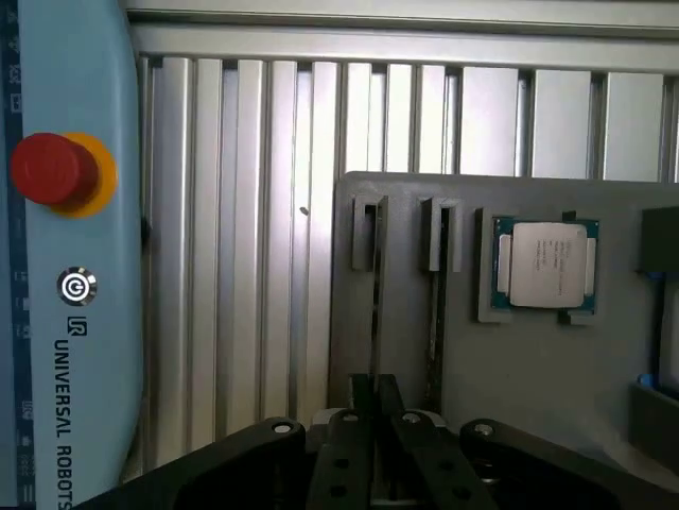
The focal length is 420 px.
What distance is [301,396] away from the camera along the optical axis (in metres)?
0.228

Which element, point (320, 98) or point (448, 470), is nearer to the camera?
point (448, 470)

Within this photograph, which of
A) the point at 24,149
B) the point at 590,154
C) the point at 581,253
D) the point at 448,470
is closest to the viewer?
the point at 448,470

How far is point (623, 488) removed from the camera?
77 millimetres

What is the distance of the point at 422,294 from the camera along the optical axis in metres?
0.220

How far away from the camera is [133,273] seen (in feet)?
0.617

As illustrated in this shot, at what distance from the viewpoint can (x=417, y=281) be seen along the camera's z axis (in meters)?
0.219

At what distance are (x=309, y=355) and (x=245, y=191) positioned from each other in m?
0.094

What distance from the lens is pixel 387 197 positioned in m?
0.200

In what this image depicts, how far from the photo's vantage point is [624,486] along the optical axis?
0.253 ft

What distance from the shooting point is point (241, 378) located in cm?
22.6

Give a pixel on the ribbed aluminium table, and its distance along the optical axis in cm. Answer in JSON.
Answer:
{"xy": [244, 213], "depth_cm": 22.3}

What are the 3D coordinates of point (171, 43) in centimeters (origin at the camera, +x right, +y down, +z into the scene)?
(-8.9, -11.5, 21.9)

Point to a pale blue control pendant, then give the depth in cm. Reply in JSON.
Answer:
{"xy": [65, 320], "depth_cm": 18.5}

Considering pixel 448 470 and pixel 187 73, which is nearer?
pixel 448 470

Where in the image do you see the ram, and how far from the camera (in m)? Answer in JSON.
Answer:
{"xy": [373, 320], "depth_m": 0.221}

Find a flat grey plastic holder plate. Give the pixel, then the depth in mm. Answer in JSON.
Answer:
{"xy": [509, 372], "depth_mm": 221}

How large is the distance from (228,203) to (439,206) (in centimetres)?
11.1

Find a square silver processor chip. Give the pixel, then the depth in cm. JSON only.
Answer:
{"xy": [545, 265], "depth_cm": 20.6}

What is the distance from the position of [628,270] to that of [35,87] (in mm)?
300

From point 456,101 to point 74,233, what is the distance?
199 mm

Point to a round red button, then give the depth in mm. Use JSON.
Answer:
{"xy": [49, 167], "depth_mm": 162}

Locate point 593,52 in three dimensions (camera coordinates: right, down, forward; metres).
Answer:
(0.137, -0.112, 0.222)
